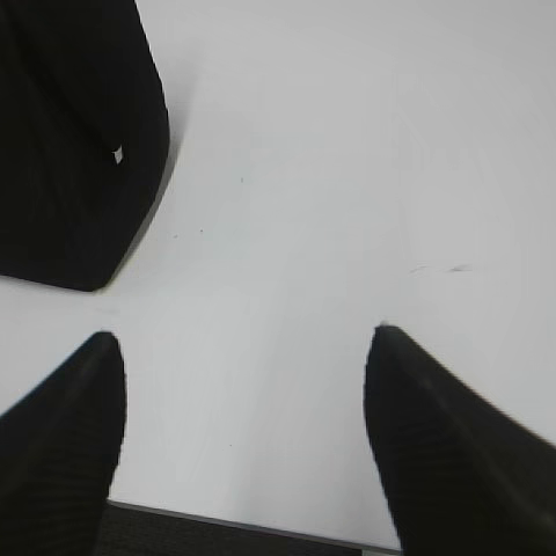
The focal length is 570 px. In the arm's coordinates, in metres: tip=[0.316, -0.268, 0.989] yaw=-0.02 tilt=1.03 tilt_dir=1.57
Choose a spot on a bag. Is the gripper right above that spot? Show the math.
Bag: pixel (42, 127)
Where the gripper would land: (256, 546)
Offset right in the picture ~ -0.113 m
Offset up in the picture ~ 0.194 m
Picture right, in the arm's axes = (cos(yaw), sin(yaw)) = (cos(-0.02), sin(-0.02)) = (1.000, -0.020)
Picture up, in the arm's axes = (-sin(yaw), cos(yaw)) = (0.020, 1.000)
Move = offset right * picture right + offset up * picture up = -0.113 * (1.000, -0.020) + 0.194 * (0.020, 1.000) = (-0.109, 0.196) m
Goal = tip + move = (0.316, -0.268) + (-0.109, 0.196) = (0.207, -0.072) m
Distance to move = sqrt((-0.109)**2 + 0.196**2) = 0.224 m
Lined up (within 0.02 m)? 0.224 >= 0.02, so no
